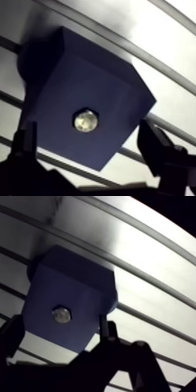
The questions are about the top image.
I want to know how far the blue block located at x=61, y=85 is from the bolt located at x=84, y=120. Give it in cm. Just the number.
Answer:
3.0
If you stretched a string from the point at x=60, y=22 straight to the point at x=14, y=69, how long would it be, in cm? Just the number.
Answer:
6.1
Could you estimate how far the point at x=10, y=58 is from the camera, in cm? Just the number.
Answer:
23.1
the depth at the blue block located at x=61, y=85, in cm? Just the number.
Answer:
17.1
